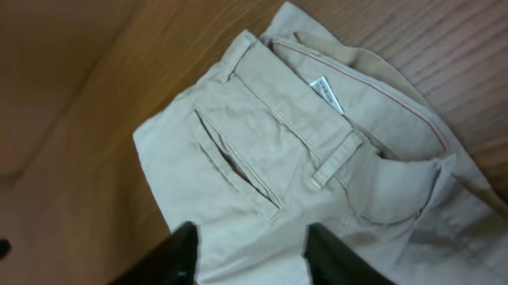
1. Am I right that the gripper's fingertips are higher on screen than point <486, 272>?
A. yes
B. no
A
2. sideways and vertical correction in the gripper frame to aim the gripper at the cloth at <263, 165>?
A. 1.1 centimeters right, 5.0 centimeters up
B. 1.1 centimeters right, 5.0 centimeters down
B
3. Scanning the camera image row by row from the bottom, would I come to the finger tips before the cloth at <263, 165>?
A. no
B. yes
B
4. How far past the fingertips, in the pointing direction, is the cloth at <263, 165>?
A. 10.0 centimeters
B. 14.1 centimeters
B
